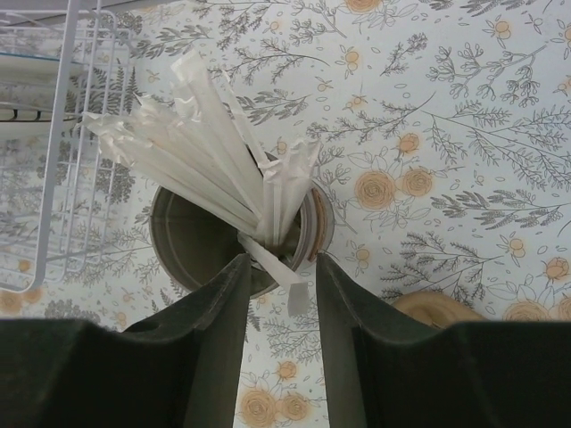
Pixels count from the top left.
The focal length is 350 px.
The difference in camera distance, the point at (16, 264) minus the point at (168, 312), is 38.2 centimeters.
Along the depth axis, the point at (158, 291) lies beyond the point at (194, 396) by 34.9 centimeters.
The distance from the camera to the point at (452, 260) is 33.1 centimeters.
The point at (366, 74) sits 35.4 centimeters from the camera.
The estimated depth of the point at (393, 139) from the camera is 34.6 centimeters.
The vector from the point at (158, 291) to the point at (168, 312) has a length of 35.4 centimeters.
